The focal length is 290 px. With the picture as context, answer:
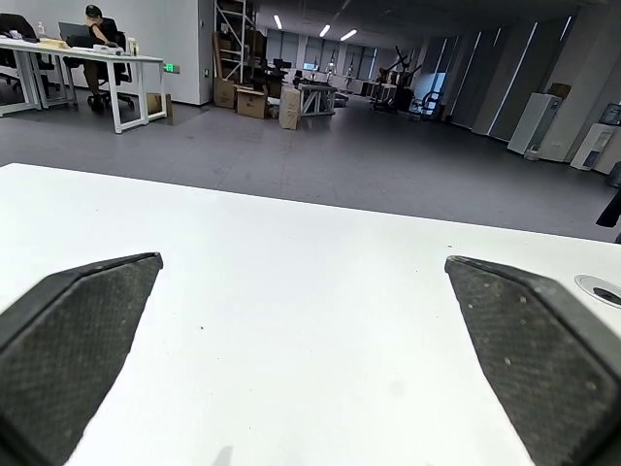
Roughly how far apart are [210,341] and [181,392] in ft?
0.117

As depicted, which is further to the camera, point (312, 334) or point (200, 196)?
point (200, 196)

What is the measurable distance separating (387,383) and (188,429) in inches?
4.58

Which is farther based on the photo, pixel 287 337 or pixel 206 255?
pixel 206 255

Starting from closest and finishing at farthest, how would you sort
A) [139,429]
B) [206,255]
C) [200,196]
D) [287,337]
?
[139,429]
[287,337]
[206,255]
[200,196]

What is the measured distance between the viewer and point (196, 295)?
0.223m

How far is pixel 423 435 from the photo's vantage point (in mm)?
163

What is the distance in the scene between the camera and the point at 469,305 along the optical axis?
0.085 m

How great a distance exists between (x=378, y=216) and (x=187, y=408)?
319 mm

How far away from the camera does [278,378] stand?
17.8 cm

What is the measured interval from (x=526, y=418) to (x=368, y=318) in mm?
170

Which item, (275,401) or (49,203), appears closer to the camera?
(275,401)

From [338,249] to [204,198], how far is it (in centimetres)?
17.7

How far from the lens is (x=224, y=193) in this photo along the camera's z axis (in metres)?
0.379

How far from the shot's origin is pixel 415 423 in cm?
16.8

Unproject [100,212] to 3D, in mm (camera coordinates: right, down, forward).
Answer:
(-212, -36, 299)

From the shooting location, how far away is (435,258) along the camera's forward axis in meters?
0.330

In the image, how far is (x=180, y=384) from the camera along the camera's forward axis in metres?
0.165

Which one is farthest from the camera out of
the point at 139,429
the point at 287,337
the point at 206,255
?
the point at 206,255

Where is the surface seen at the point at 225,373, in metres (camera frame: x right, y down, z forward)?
(-0.050, 0.075, 0.175)

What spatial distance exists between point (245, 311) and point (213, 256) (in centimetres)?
7.4

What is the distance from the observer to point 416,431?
0.164 m

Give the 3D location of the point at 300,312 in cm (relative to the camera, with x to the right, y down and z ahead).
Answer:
(-0.7, 5.0, 22.6)
